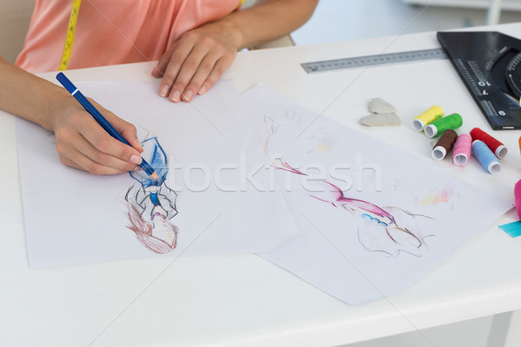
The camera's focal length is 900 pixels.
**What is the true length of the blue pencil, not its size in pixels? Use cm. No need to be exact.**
17 cm

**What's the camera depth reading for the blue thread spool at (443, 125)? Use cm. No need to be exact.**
111 cm

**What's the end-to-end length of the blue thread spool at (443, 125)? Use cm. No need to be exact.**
5 cm

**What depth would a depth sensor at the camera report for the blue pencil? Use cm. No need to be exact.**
106 cm

